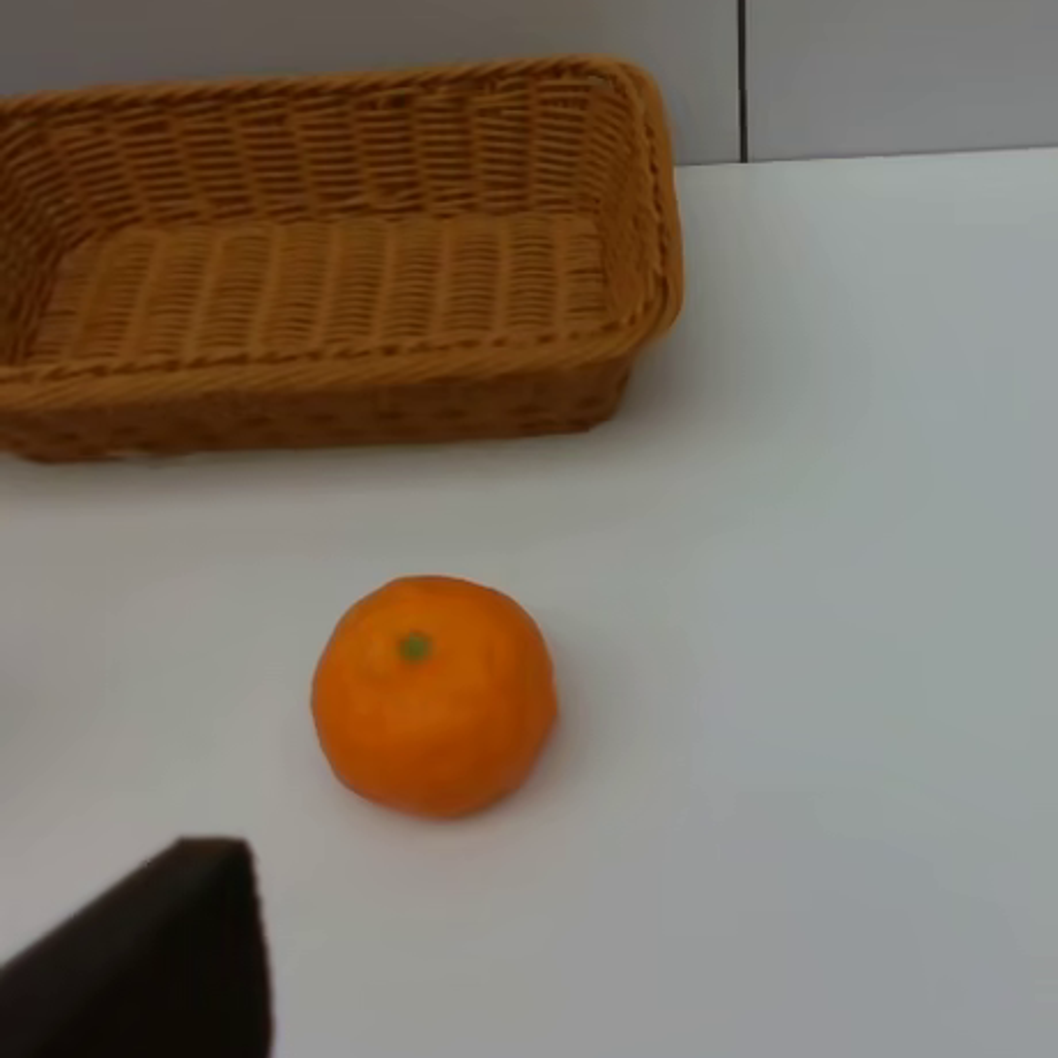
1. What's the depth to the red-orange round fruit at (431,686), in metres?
It's 0.413 metres away.
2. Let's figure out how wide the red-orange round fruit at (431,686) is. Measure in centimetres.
7.2 centimetres wide.
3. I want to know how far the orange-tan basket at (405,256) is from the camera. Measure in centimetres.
62.0 centimetres, roughly.
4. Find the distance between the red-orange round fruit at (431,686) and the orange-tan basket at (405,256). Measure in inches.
I get 10.8 inches.
